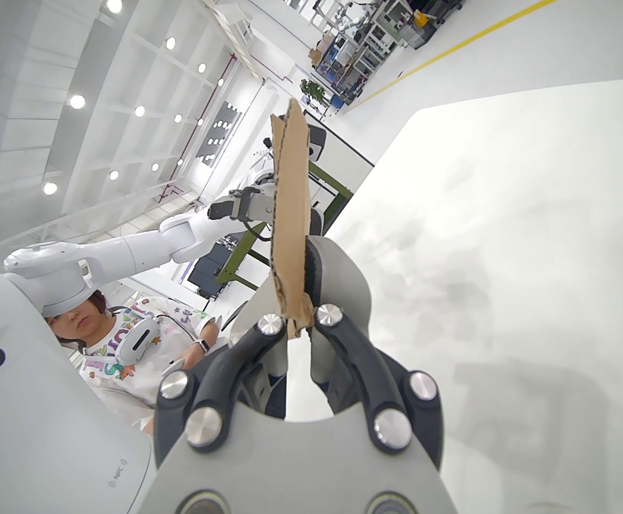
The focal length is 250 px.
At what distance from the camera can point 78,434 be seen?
0.328 m

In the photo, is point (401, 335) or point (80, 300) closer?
point (401, 335)

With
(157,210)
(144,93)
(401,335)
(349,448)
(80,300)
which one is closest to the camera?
(349,448)

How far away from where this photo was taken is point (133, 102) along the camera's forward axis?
13.926ft

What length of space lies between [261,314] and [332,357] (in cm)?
3.1

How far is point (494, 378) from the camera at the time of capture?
18.8 centimetres

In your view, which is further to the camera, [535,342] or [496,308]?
[496,308]

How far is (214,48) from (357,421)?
706.8 centimetres

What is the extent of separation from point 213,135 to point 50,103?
117.21 inches

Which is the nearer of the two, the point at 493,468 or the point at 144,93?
the point at 493,468

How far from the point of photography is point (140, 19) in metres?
3.504

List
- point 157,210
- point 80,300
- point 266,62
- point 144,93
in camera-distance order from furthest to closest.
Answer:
point 157,210, point 266,62, point 144,93, point 80,300

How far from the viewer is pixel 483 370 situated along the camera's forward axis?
199 millimetres

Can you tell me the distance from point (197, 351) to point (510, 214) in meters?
0.891

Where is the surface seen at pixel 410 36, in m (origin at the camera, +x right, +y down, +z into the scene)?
(0.927, -2.073, 2.176)

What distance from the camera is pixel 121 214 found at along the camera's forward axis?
5.259m

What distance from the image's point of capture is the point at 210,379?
69 mm

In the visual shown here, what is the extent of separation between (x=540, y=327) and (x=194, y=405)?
0.232 metres

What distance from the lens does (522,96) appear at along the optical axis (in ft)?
0.976

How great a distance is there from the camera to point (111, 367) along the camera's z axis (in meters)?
0.729

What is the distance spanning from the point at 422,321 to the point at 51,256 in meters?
0.614

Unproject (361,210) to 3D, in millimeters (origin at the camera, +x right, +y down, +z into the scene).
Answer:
(116, -109, 575)

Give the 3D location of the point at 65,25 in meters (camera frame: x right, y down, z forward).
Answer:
(-3.267, -3.060, 2.823)
